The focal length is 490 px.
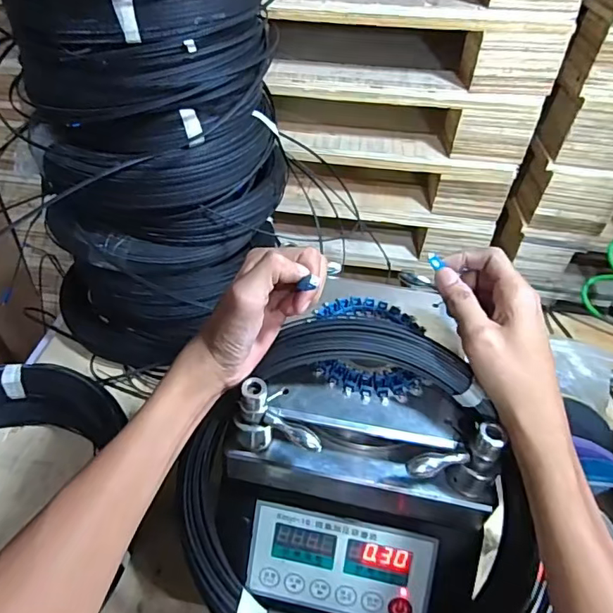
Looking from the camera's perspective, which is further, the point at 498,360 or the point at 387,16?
the point at 387,16

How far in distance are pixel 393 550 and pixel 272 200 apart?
440 mm

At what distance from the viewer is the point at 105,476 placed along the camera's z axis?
1.039ft

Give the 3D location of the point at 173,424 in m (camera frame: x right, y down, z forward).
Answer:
(-0.094, 0.080, 0.345)

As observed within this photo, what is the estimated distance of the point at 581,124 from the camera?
0.783m

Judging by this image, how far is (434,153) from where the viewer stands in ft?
2.813

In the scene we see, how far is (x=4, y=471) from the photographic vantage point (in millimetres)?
619

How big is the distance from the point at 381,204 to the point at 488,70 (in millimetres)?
295

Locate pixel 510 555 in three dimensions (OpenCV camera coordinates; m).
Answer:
(0.160, 0.195, 0.439)

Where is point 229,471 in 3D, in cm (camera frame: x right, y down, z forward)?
(-6.8, 13.6, 43.0)

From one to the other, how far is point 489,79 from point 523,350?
1.833 ft

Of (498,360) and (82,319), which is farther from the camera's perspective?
(82,319)

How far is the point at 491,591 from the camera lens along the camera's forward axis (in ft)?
1.462

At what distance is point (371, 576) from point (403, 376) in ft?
0.561

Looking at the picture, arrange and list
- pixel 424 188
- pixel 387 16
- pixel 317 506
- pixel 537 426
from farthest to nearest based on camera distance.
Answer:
pixel 424 188
pixel 387 16
pixel 317 506
pixel 537 426

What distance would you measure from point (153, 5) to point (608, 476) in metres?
0.710

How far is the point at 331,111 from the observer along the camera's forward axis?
909 mm

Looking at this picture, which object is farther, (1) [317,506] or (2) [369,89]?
(2) [369,89]

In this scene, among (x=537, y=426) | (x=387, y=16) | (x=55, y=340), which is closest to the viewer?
(x=537, y=426)

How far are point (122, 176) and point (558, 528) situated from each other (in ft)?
1.645

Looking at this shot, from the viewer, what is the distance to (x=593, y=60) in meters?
0.721

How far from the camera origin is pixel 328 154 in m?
0.856

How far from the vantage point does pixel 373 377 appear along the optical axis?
1.405 ft
